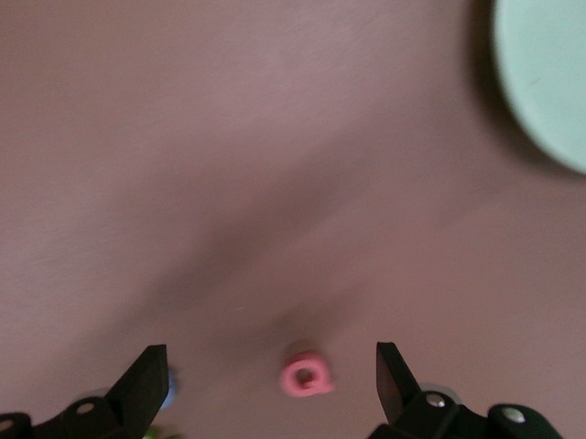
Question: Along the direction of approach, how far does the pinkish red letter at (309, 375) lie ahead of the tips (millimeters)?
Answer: 94 millimeters

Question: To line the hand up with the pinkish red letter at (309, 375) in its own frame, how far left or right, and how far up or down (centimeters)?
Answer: right 2 centimeters; down 7 centimeters

